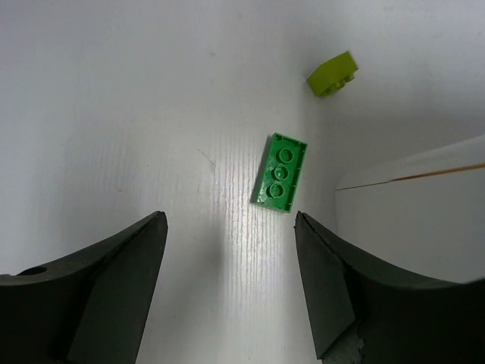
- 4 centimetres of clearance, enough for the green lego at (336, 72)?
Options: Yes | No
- Yes
